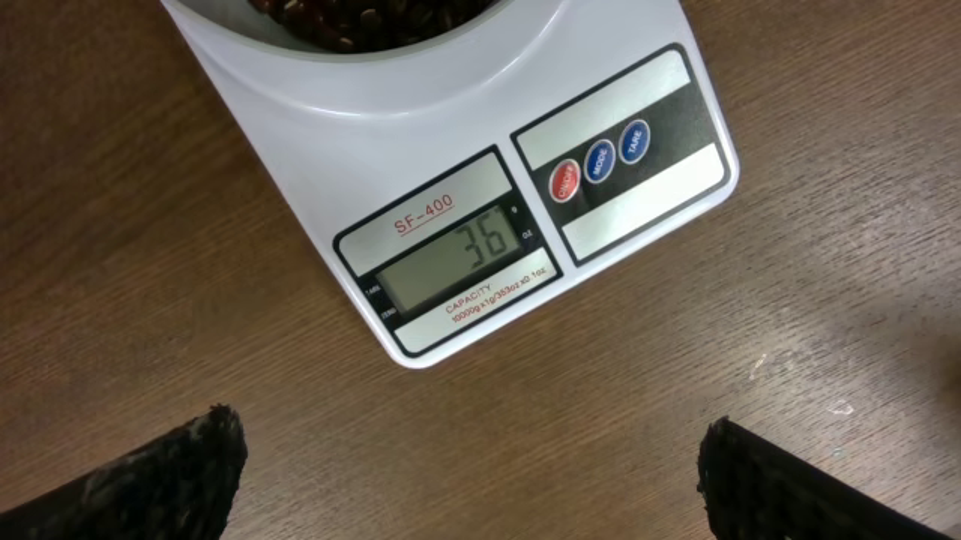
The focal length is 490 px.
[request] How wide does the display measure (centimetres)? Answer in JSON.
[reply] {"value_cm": 1.7}
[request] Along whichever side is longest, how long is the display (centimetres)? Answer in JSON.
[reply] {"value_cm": 5.1}
